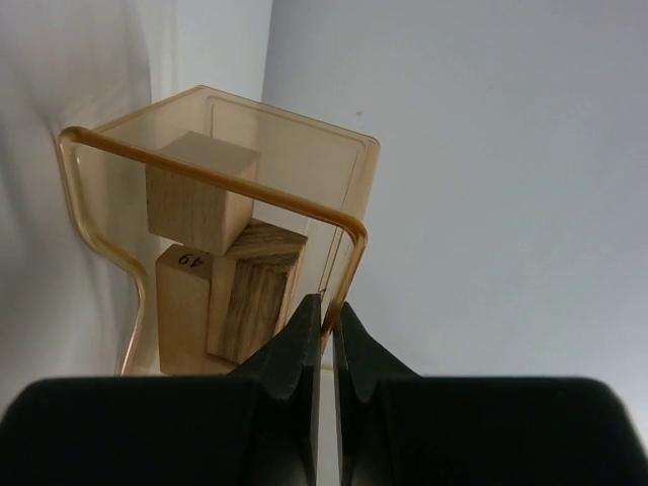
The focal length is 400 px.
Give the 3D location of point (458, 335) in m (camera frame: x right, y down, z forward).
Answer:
(0.281, 0.194, 0.881)

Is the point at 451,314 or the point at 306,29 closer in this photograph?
the point at 306,29

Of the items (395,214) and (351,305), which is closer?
(395,214)

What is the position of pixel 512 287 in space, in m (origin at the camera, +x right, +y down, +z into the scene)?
(0.356, 0.077, 0.779)

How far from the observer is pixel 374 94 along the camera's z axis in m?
0.564

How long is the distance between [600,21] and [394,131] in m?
0.284

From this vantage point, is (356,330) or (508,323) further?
(508,323)

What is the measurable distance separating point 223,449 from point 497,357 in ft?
3.258

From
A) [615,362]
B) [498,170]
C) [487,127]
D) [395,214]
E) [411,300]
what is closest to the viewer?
[487,127]

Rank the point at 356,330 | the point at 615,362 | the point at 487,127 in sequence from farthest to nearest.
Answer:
the point at 615,362 > the point at 487,127 > the point at 356,330

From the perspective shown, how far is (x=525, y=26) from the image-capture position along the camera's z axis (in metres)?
0.498

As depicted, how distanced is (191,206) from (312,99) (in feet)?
1.582

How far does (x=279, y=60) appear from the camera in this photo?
53.4 centimetres

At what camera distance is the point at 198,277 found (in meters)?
0.148

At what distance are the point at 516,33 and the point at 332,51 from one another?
0.237 m

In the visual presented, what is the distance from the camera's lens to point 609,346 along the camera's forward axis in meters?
0.850

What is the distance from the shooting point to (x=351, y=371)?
0.078 meters

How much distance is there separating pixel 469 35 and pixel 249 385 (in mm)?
583

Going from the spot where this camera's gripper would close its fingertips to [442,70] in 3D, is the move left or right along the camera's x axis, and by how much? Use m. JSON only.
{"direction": "right", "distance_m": 0.154}

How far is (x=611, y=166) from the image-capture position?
61.0 cm

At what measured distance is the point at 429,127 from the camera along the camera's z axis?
23.26 inches

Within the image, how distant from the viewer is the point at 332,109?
0.580m

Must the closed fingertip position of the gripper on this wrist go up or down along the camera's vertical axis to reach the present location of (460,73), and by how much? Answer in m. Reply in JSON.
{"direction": "up", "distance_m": 0.260}

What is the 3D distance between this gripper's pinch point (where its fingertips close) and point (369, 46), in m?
0.473

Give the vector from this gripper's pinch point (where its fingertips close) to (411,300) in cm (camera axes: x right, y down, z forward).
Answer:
(16.8, 8.6, 67.5)

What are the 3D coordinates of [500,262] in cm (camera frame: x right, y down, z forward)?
(31.7, 2.8, 74.3)

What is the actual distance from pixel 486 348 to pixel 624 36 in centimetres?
63.6
